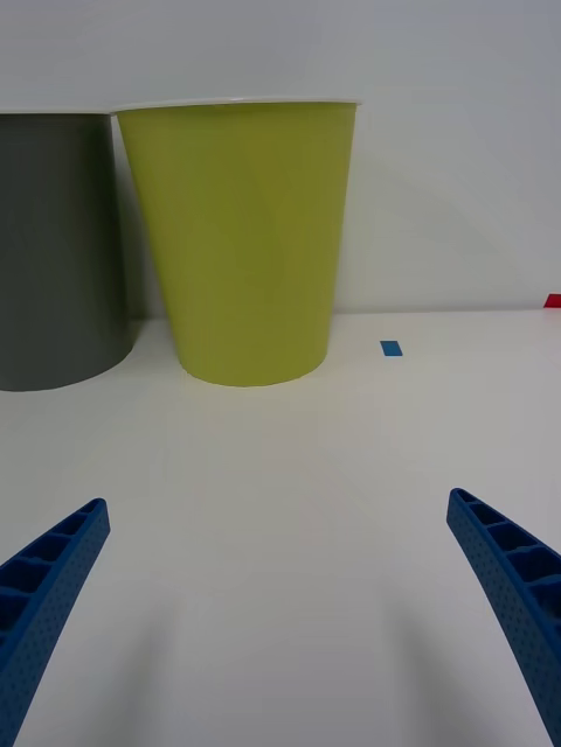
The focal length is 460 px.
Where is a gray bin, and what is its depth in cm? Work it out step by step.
Position in the image: (56, 251)
Edges: (73, 114), (73, 383)
Apparent span = 383 - 114 = 269 px
Actual span ≈ 23.0 cm
Distance = focal length × actual span / apparent span = 460 × 23.0 / 269 = 39.3 cm
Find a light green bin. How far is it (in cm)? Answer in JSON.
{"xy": [243, 241], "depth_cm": 35.4}
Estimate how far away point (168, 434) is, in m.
0.364
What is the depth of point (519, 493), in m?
0.297
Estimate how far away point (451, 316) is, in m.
0.567
